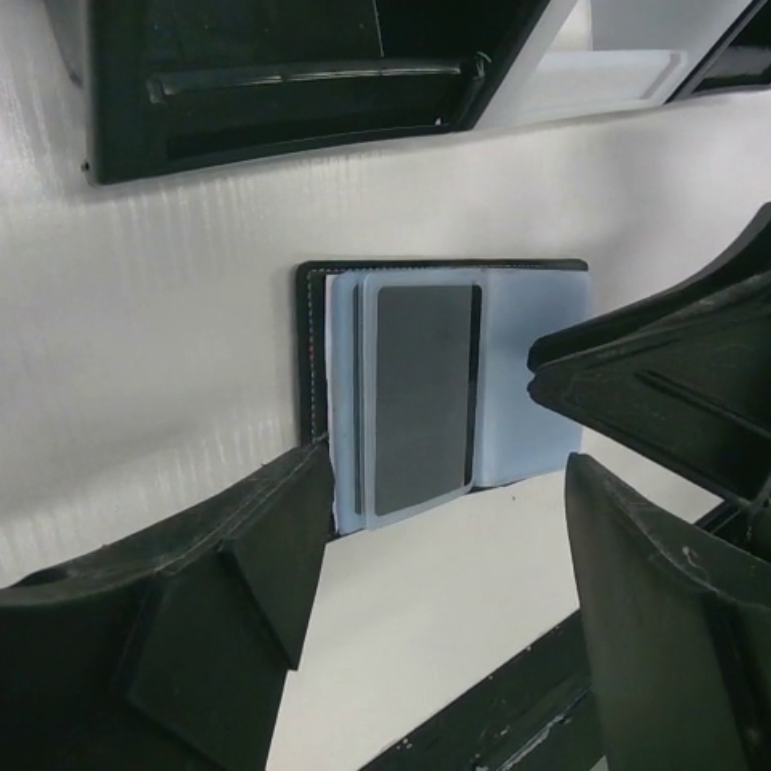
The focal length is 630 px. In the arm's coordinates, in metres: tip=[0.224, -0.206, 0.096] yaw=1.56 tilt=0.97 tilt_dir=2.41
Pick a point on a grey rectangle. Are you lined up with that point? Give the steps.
Grey rectangle: pixel (428, 328)
Where the gripper would land, going straight down: (273, 396)
Error right in the image ≈ 0.059 m
Error up in the image ≈ 0.019 m
Image right, in the arm's axes = (cos(yaw), sin(yaw)) = (cos(1.56), sin(1.56)) = (0.011, 1.000)
Image up, in the arm's axes = (-sin(yaw), cos(yaw)) = (-1.000, 0.011)
Move = error right * image right + error up * image up = 0.059 * (0.011, 1.000) + 0.019 * (-1.000, 0.011) = (-0.018, 0.059) m
Target = tip + move = (0.224, -0.206) + (-0.018, 0.059) = (0.206, -0.147) m
Length of the move = sqrt((-0.018)^2 + 0.059^2) = 0.062 m
Lined up (within 0.02 m)? 0.062 >= 0.02, so no
